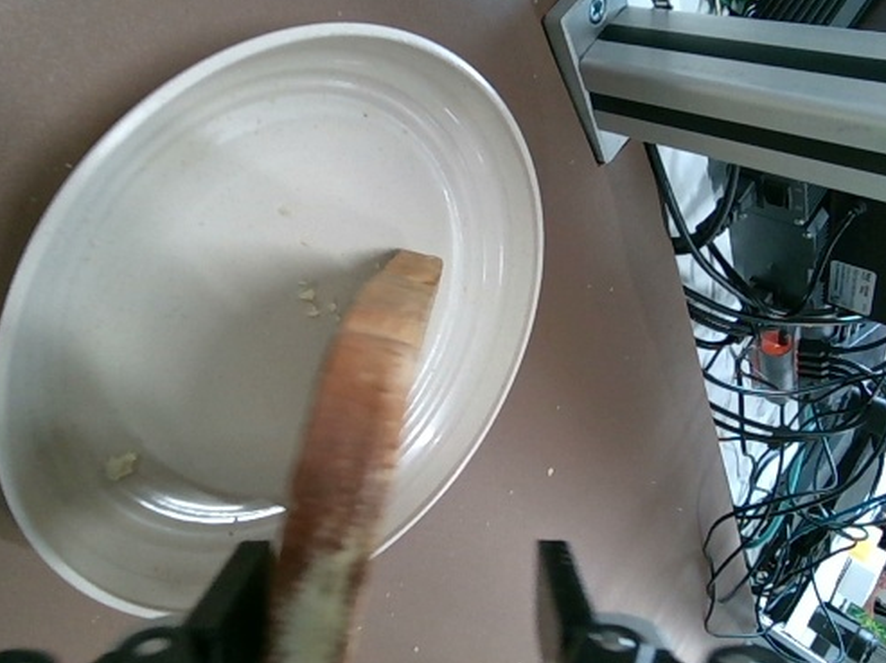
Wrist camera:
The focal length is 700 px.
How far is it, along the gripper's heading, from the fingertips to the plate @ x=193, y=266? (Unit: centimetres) 4.9 centimetres
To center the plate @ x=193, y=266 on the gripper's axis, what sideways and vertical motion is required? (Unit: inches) 2.6 inches left and 2.8 inches up
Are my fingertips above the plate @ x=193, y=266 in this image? no
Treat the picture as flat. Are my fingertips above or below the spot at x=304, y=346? below
